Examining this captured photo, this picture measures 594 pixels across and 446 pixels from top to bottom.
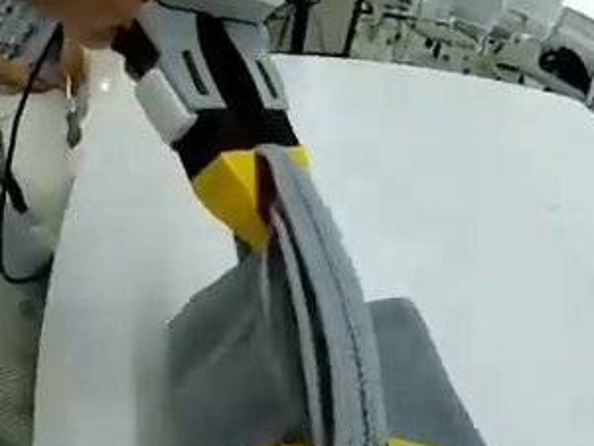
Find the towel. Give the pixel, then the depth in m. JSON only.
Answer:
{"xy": [326, 330], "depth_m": 0.107}

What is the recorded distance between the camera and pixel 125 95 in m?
0.57

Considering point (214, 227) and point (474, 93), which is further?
point (474, 93)

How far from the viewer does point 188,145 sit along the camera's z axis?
173mm

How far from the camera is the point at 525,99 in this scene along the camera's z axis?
0.85m

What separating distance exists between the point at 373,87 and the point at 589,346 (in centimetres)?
54.6

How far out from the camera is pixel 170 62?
0.17 metres

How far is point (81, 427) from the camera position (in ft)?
0.75

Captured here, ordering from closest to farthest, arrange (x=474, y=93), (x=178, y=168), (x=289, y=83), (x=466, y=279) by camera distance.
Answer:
1. (x=466, y=279)
2. (x=178, y=168)
3. (x=289, y=83)
4. (x=474, y=93)

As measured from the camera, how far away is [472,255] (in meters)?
0.40

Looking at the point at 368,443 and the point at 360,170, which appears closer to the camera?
the point at 368,443

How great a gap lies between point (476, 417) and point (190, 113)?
0.913 ft

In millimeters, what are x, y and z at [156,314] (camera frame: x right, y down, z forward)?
(-110, 69, 306)

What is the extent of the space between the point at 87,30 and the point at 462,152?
0.51m

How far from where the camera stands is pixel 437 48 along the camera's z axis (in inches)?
119.80

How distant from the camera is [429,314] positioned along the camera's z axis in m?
0.34

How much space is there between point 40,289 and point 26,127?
74.1 centimetres

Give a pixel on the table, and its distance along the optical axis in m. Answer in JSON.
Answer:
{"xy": [533, 251], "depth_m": 0.423}

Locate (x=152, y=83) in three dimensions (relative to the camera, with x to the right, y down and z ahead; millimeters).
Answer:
(-62, -60, 165)

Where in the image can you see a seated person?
[10,14]
